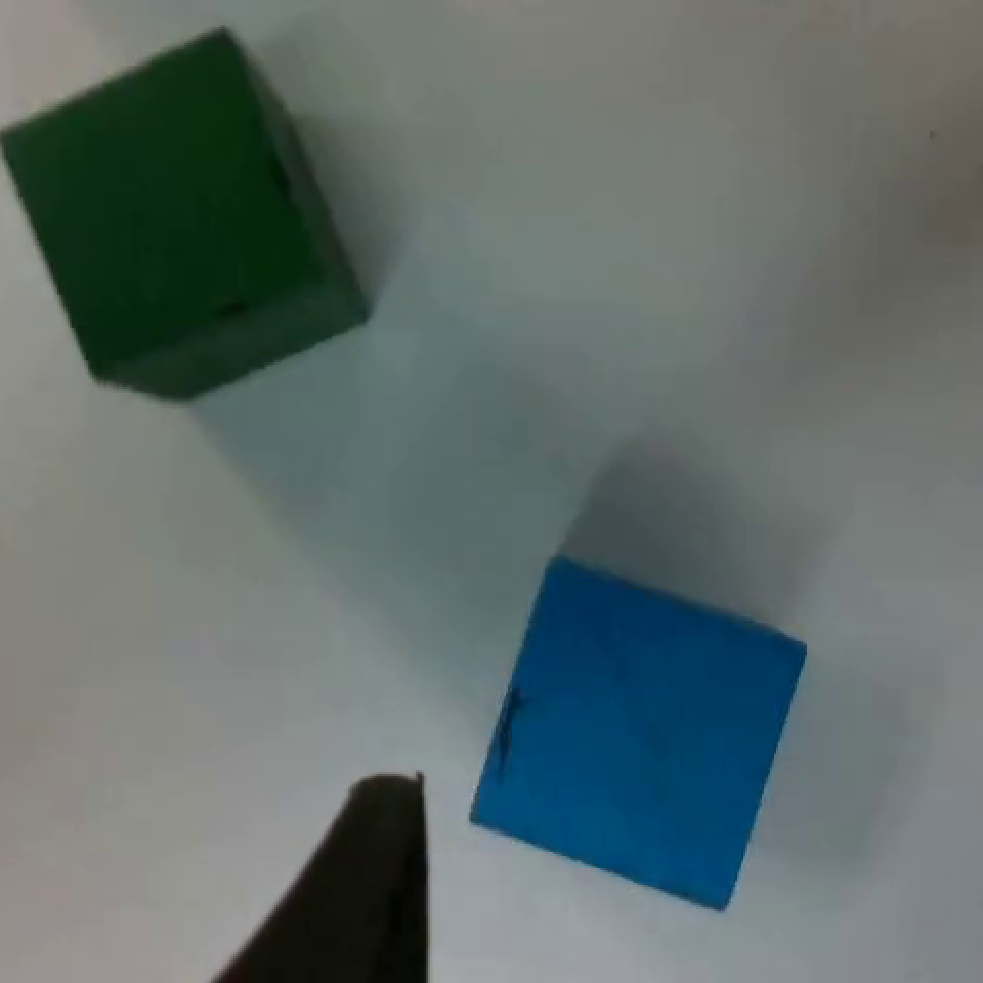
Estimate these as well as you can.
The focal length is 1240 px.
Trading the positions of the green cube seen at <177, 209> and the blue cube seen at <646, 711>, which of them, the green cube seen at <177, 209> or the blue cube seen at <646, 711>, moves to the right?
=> The green cube.
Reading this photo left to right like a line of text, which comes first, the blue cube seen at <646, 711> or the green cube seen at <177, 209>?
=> The green cube.
